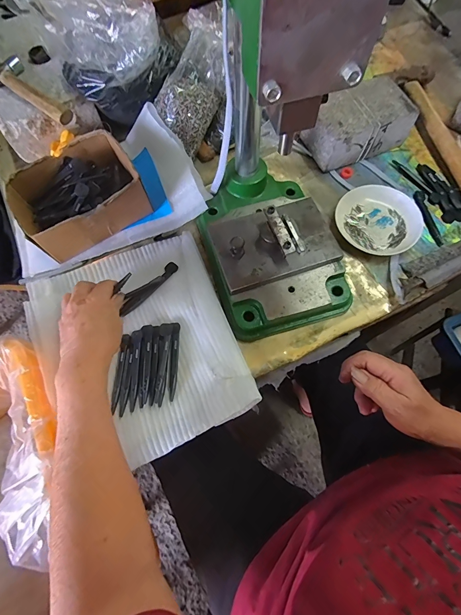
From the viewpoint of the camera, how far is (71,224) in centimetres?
40.3

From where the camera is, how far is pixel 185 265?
0.445 m

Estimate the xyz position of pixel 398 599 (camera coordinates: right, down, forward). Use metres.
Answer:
(0.106, 0.183, 0.201)

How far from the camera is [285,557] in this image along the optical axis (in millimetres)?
331

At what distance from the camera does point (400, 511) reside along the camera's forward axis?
10.23 inches

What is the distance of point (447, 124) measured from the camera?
541mm

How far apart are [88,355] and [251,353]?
18.7 centimetres

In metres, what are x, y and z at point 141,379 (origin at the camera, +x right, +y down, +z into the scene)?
(-0.108, 0.087, 0.385)

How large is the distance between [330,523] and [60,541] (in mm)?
255

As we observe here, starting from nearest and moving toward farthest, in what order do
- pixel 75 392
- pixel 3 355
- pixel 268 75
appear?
1. pixel 268 75
2. pixel 75 392
3. pixel 3 355

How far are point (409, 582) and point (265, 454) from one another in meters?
0.658

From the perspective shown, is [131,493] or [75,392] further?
[75,392]

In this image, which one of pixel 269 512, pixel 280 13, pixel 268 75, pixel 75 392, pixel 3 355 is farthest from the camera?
pixel 269 512

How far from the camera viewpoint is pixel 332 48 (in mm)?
196

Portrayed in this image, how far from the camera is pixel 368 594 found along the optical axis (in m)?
0.207

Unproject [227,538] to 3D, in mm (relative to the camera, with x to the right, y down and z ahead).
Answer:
(-4, 283, 390)

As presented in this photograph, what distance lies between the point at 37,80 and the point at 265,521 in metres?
0.715

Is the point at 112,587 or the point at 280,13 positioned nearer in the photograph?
the point at 280,13

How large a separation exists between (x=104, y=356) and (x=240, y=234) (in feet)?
0.729

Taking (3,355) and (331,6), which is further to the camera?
(3,355)

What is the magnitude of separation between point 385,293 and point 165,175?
36.1 centimetres

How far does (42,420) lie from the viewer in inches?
13.52

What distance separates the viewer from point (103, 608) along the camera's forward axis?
20.0 centimetres
